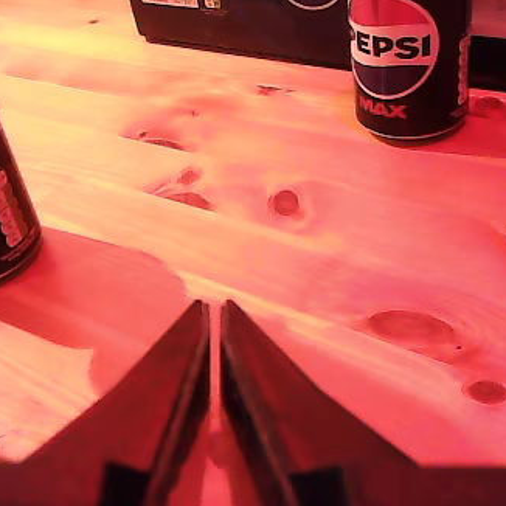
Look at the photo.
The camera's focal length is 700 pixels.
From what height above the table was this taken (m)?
0.23

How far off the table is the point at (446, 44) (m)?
0.06

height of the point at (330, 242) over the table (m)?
0.00

